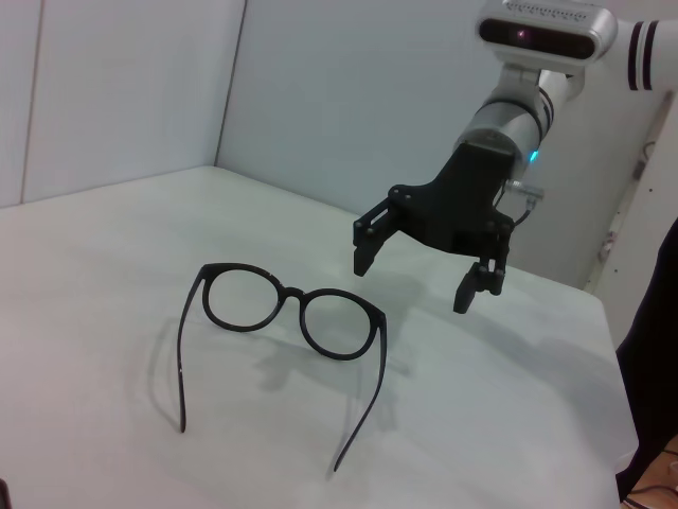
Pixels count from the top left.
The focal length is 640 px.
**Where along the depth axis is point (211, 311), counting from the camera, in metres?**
approximately 0.501 metres

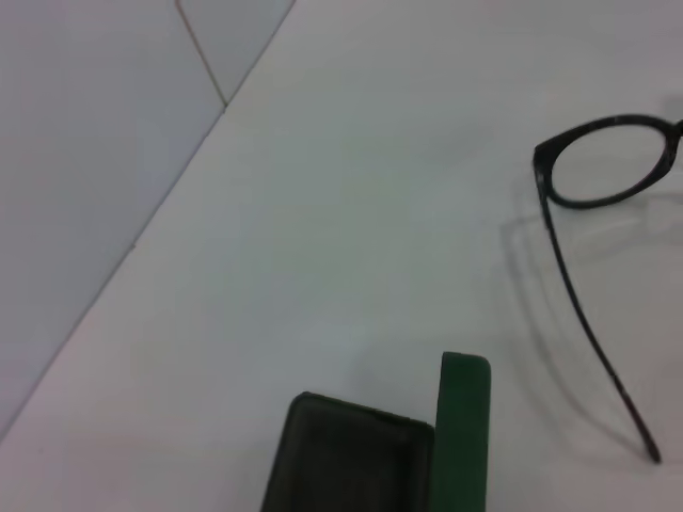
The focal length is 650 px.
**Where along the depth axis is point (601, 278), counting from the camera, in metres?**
approximately 0.312 metres

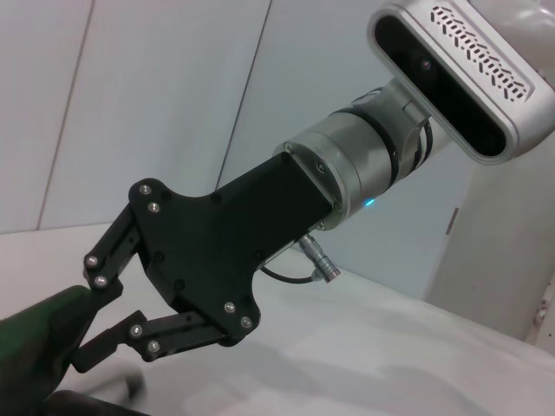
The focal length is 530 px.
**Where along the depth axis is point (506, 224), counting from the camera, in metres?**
approximately 1.861 metres

